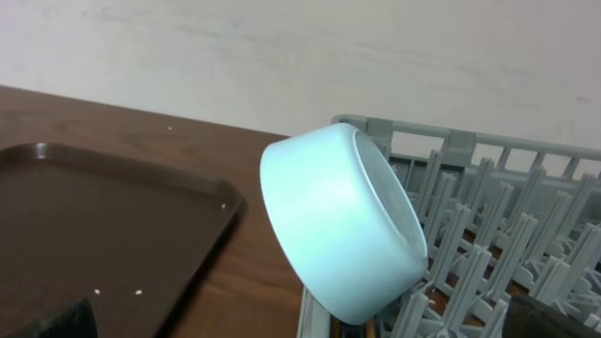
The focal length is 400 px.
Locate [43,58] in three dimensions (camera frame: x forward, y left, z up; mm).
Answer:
(657, 422, 182)

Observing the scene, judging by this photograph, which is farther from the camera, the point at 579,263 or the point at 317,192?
the point at 579,263

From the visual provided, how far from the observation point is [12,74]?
26.81 inches

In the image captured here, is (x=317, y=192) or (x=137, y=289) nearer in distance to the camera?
(x=317, y=192)

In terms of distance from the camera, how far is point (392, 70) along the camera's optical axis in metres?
0.563

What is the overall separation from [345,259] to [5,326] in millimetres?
258

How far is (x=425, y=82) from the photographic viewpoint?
56.2 cm

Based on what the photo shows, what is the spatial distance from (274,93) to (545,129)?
1.286 feet

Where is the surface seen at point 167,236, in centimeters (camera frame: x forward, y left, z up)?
(38.4, 12.9, -6.6)

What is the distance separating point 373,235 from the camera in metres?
0.186

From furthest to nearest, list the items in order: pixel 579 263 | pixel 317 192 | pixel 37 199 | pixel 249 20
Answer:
pixel 249 20, pixel 37 199, pixel 579 263, pixel 317 192

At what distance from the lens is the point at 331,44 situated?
564 millimetres

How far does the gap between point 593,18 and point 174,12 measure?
1.820 feet

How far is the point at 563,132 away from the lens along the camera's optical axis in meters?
0.554

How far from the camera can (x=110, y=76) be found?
0.648 metres

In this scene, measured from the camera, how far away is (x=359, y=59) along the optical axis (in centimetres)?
56.6

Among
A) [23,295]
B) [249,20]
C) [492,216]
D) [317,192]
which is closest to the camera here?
[317,192]

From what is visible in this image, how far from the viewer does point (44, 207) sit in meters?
0.404

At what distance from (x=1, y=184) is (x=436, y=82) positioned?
0.549 m

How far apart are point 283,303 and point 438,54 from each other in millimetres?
399

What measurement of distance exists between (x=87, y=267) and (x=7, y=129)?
342mm

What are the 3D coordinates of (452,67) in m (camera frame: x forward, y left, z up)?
(0.548, -0.208, 0.138)

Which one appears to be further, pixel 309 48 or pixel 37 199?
pixel 309 48
